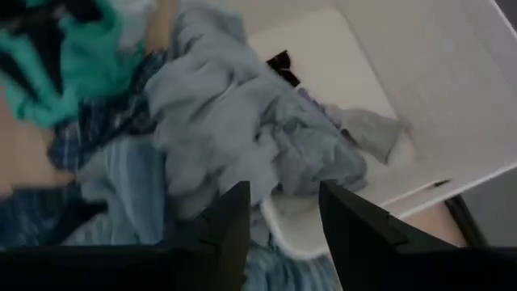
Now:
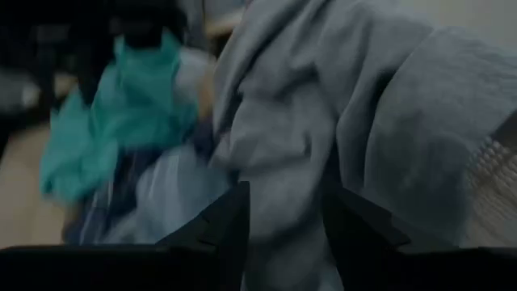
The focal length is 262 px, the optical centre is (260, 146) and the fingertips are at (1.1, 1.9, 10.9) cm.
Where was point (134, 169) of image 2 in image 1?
[94, 119]
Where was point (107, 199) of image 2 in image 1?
[77, 137]
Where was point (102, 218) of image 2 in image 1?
[77, 151]
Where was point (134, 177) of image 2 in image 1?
[96, 126]
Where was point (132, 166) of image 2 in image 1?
[92, 117]
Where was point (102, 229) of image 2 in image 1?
[78, 158]
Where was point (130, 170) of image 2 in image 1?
[91, 119]
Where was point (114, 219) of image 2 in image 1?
[86, 154]
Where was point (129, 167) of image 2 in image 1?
[90, 117]
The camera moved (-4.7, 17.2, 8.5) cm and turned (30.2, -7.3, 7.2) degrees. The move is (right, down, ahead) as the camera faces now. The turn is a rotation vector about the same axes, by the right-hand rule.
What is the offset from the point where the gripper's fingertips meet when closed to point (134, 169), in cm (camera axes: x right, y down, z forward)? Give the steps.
Match in image 1: (94, 119)
Lens distortion: small
Without the rotation = (94, 119) rotated by (-30.2, 7.3, -7.2) degrees = (130, 282)
Parallax in y = 282 - 169 = 113 px
Pixels from centre = 282 - 146 = 136 px
Depth = (focal length × move down - pixels from centre × move ahead) / parallax = (262 × 17.2 - 136 × 8.5) / 113 = (4506.4 - 1156) / 113 = 3350.4 / 113 = 29.6 cm
Right of the camera = (x - centre x) × depth / focal length = (134 - 260) × 29.6 / 262 = -14.2 cm
Down from the camera = (y - centre y) × depth / focal length = (169 - 146) × 29.6 / 262 = 2.6 cm
Offset = (right, down, depth) - fingertips = (-14.2, 2.6, 29.6) - (1.1, 1.9, 10.9) = (-15.3, 0.7, 18.7) cm
Is that point where the fingertips would close? no
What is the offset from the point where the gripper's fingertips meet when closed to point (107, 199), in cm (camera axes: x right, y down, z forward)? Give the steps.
Match in image 1: (77, 137)
Lens distortion: small
Without the rotation = (77, 137) rotated by (-30.2, 7.3, -7.2) degrees = (110, 305)
Parallax in y = 305 - 199 = 106 px
Pixels from centre = 305 - 146 = 159 px
Depth = (focal length × move down - pixels from centre × move ahead) / parallax = (262 × 17.2 - 159 × 8.5) / 106 = (4506.4 - 1351.5) / 106 = 3154.9 / 106 = 29.8 cm
Right of the camera ≈ -17.6 cm
Down from the camera ≈ 6.0 cm
Offset = (right, down, depth) - fingertips = (-17.6, 6.0, 29.8) - (1.1, 1.9, 10.9) = (-18.7, 4.1, 18.9) cm
Is that point where the fingertips would close? no
